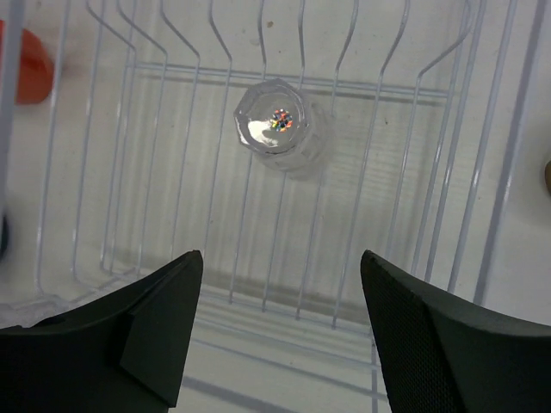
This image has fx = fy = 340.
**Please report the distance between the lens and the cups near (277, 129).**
19.8 centimetres

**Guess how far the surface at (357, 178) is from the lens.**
27.8 centimetres

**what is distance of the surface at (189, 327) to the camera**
13.2 centimetres

